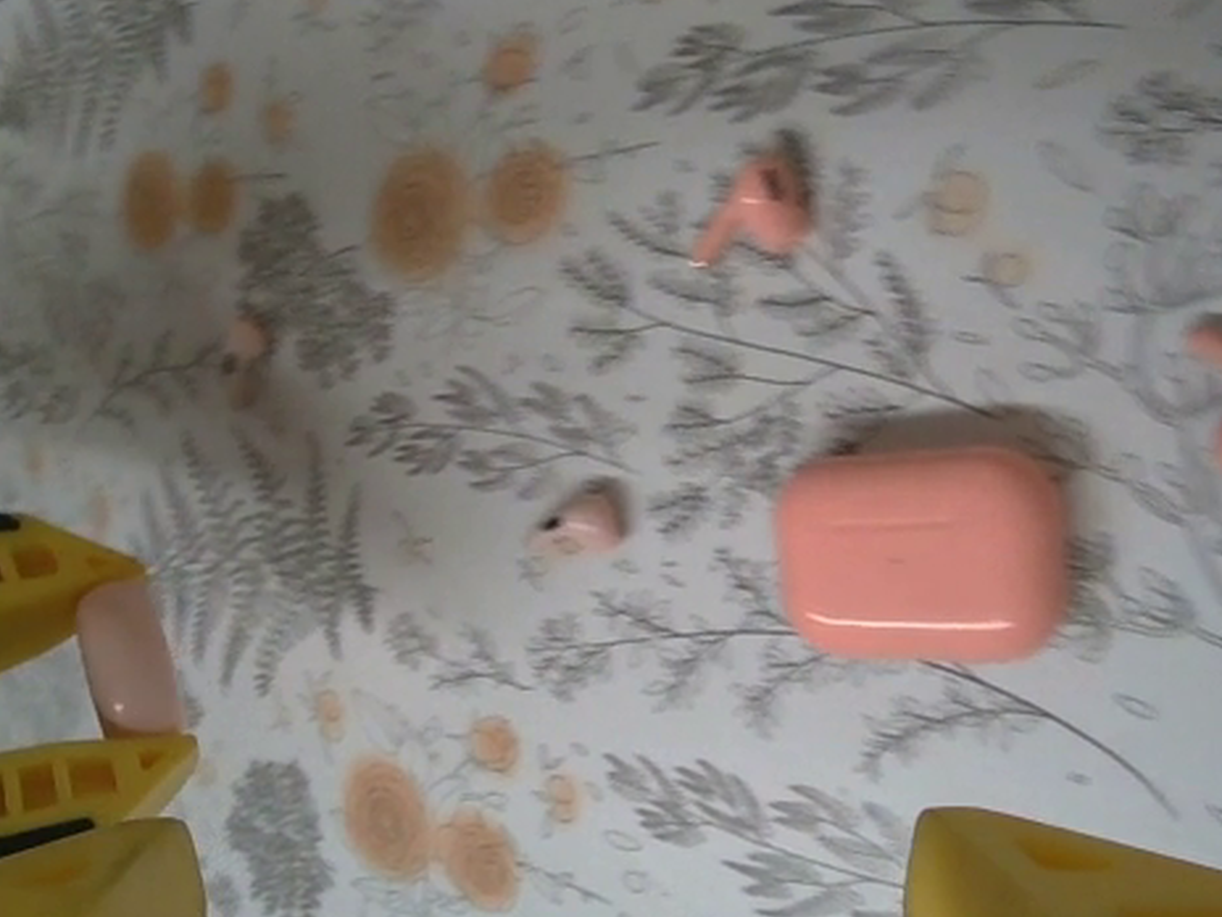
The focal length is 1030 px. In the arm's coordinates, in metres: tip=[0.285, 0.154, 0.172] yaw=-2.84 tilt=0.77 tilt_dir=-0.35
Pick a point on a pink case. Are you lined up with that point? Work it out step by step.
Pink case: at (923, 552)
Spot straight below the gripper: (978, 638)
Offset right in the image ≈ -0.010 m
Offset up in the image ≈ 0.018 m
Image right, in the arm's axes = (cos(yaw), sin(yaw)) = (cos(-2.84), sin(-2.84)) = (-0.955, -0.297)
Image up, in the arm's axes = (-sin(yaw), cos(yaw)) = (0.297, -0.955)
Move = offset right · image right + offset up · image up = -0.010 · (-0.955, -0.297) + 0.018 · (0.297, -0.955) = (0.015, -0.014) m
Goal = tip + move = (0.285, 0.154) + (0.015, -0.014) = (0.300, 0.140) m
Distance to move = √(0.015² + (-0.014)²) = 0.021 m
Lined up (within 0.02 m)? 0.021 ≥ 0.02, so no
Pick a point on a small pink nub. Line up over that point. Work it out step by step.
Small pink nub: at (585, 523)
Spot straight below the gripper: (978, 638)
Offset right in the image ≈ -0.101 m
Offset up in the image ≈ 0.021 m
Image right, in the arm's axes = (cos(yaw), sin(yaw)) = (cos(-2.84), sin(-2.84)) = (-0.955, -0.297)
Image up, in the arm's axes = (-sin(yaw), cos(yaw)) = (0.297, -0.955)
Move = offset right · image right + offset up · image up = -0.101 · (-0.955, -0.297) + 0.021 · (0.297, -0.955) = (0.103, 0.010) m
Goal = tip + move = (0.285, 0.154) + (0.103, 0.010) = (0.388, 0.164) m
Distance to move = √(0.103² + 0.010²) = 0.103 m
Already lined up (within 0.02 m)? 0.103 ≥ 0.02, so no
